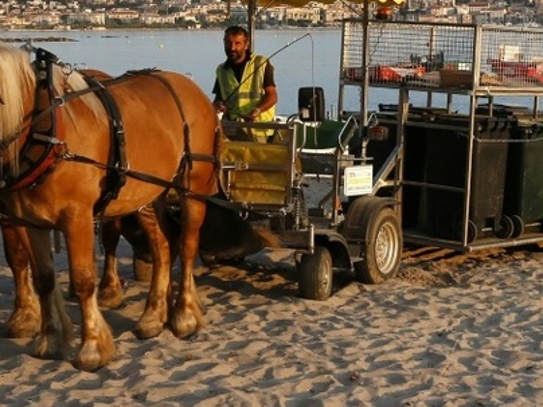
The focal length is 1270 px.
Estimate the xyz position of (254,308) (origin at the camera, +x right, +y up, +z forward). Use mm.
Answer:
(-122, -778, 9486)

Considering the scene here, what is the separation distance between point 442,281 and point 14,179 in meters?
4.75

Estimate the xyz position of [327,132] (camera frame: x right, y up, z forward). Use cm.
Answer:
(46, 59, 1057)

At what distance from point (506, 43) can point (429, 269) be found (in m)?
2.14

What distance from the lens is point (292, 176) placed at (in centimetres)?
912

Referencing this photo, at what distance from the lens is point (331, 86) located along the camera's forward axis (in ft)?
213

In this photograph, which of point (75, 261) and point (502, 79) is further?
point (502, 79)

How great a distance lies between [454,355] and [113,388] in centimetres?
219

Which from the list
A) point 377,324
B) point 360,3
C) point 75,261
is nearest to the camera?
point 75,261

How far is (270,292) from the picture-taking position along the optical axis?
33.2ft

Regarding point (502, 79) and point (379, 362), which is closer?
point (379, 362)

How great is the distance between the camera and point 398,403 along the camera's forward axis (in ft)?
22.8

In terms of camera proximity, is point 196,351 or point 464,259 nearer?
point 196,351

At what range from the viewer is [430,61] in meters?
11.3

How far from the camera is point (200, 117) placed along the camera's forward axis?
28.3 feet

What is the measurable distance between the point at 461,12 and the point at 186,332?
796 cm

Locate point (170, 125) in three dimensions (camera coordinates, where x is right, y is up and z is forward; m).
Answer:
(-0.65, 0.50, 8.22)

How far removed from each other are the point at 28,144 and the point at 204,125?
6.30 ft

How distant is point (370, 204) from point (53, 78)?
365 cm

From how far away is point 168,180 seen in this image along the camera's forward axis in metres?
8.17

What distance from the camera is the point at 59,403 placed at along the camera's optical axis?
6.88m

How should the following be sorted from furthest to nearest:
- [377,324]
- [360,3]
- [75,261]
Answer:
1. [360,3]
2. [377,324]
3. [75,261]

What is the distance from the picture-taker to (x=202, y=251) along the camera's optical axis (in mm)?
9879
